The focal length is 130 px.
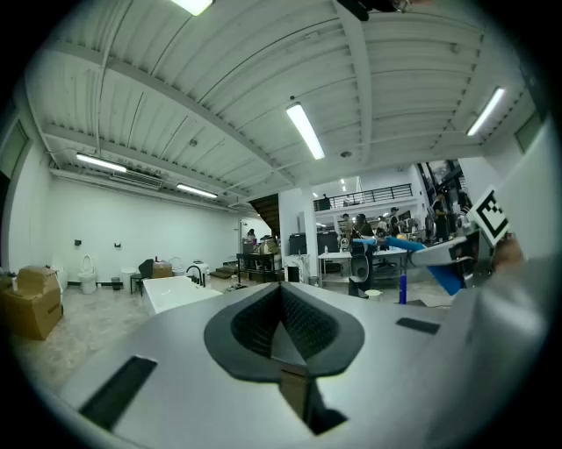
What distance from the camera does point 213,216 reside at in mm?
4875

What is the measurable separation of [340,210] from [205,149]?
7.588 metres

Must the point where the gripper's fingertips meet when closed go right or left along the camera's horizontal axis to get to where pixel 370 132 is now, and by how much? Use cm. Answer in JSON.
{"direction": "right", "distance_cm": 144.6}

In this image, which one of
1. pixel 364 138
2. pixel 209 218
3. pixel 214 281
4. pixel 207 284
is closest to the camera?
pixel 207 284

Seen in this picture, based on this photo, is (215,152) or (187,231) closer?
(215,152)

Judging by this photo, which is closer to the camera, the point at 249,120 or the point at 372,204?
the point at 249,120

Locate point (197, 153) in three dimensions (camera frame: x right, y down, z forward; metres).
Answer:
(-1.615, -1.334, 2.210)

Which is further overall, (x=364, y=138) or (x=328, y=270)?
(x=328, y=270)

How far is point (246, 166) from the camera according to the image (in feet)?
9.509

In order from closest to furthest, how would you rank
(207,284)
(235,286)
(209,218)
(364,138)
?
(207,284), (364,138), (235,286), (209,218)

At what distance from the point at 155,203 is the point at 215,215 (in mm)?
2203

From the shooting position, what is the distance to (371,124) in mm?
1477

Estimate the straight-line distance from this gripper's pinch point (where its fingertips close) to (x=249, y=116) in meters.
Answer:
2.200

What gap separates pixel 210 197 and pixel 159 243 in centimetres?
231.2

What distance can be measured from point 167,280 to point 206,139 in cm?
247.3

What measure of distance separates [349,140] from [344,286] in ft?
10.336

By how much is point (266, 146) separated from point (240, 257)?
2.952m

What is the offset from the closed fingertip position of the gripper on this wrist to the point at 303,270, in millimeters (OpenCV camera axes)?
(523, 1044, 2648)

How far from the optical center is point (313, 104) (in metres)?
1.448

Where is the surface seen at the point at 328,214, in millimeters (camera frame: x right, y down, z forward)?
(3154, -380, 8081)

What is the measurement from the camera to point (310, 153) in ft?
8.408

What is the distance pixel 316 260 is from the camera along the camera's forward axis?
304.8 cm

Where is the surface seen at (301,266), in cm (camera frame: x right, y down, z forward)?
(48.5, 98.6, 273.5)

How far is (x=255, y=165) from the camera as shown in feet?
9.508

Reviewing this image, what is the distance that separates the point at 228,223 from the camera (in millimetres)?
5473

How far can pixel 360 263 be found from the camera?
1999 millimetres

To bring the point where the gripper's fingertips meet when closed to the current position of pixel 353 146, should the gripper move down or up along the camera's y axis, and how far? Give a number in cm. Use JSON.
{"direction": "up", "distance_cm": 139.3}
